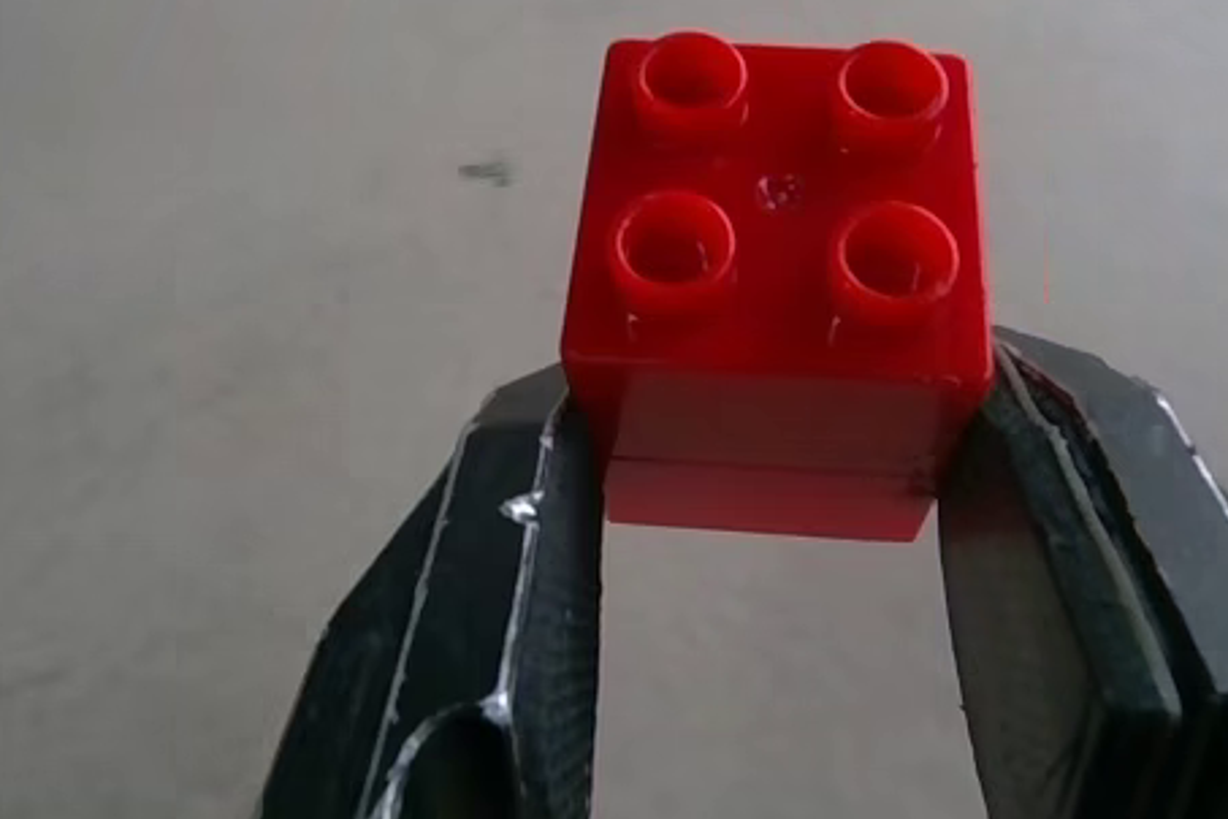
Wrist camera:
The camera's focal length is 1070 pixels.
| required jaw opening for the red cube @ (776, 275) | 31 mm |
